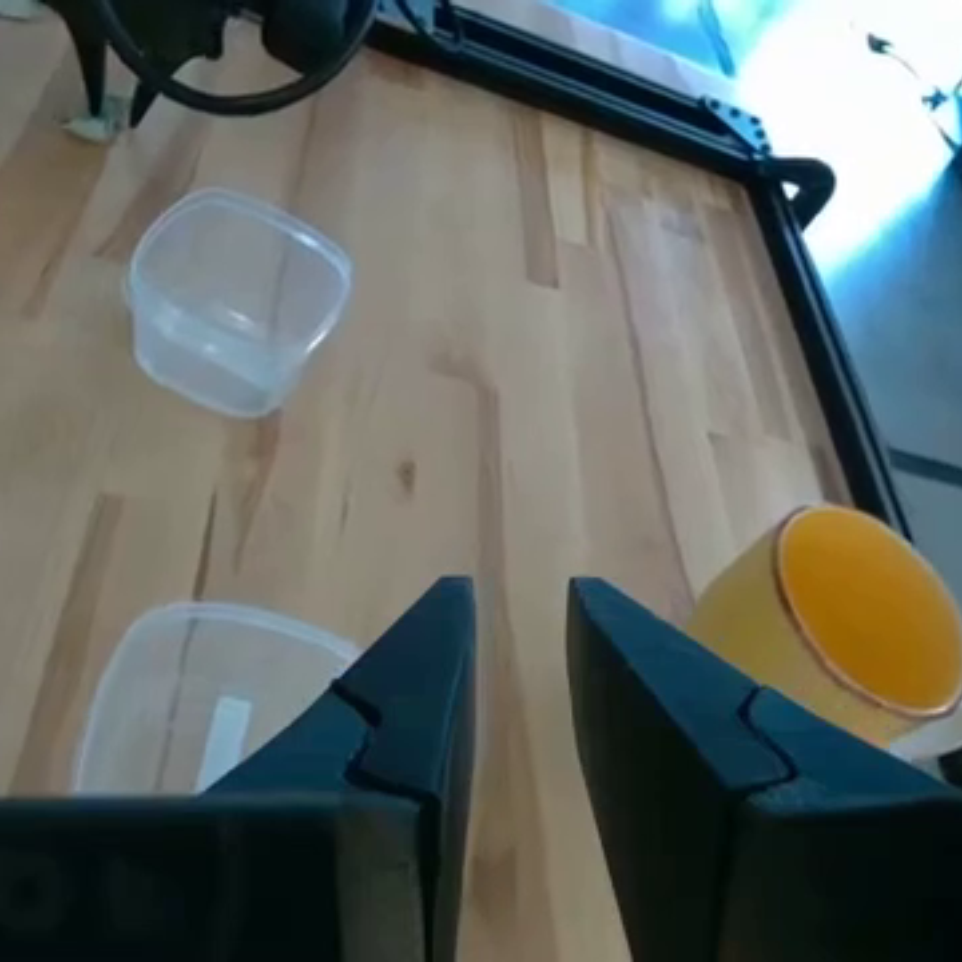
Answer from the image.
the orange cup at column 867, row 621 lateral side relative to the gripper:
right
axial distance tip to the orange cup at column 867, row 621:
20 centimetres
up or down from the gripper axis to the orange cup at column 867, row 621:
down
